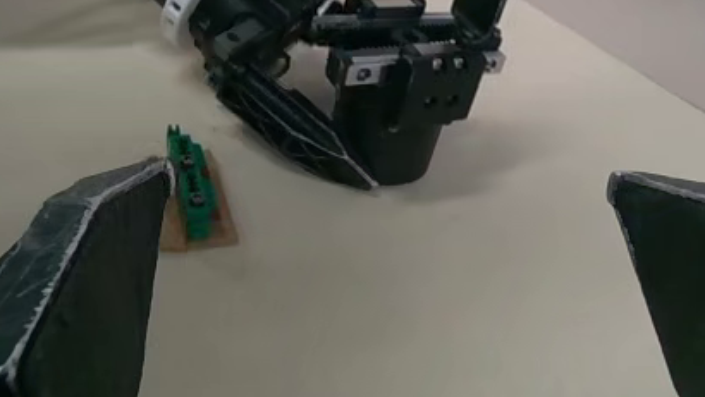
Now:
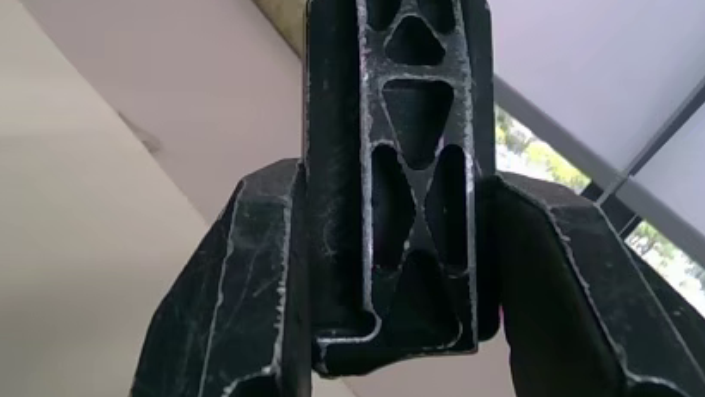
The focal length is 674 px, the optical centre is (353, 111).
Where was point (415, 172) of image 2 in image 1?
moved
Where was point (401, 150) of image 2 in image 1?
moved
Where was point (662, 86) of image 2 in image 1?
out of view
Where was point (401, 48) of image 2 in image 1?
moved
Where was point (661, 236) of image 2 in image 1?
out of view
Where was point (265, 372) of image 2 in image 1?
on the gripper
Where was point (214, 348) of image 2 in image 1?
on the gripper
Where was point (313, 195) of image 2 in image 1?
on the gripper
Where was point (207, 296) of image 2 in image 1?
on the gripper
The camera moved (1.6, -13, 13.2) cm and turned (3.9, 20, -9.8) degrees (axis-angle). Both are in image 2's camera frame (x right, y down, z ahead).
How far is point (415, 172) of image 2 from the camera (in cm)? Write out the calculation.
Same point in image 1: it moved, so can't triangulate
Depth: about 9.2 cm
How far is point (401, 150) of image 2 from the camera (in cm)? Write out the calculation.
Same point in image 1: it moved, so can't triangulate
Depth: about 9.4 cm
